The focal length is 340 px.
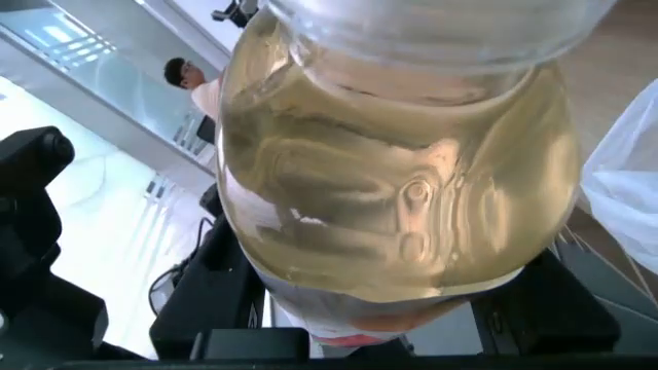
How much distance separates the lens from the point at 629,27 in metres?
0.615

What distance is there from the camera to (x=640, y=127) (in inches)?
16.43

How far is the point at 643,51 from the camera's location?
57.0cm

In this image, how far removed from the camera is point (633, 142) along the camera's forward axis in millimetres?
421

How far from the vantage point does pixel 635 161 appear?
1.410 ft

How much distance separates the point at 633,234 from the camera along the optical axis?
36.1cm

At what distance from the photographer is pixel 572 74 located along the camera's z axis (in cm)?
64.4

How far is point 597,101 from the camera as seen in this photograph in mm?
575

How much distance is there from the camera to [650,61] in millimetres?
552
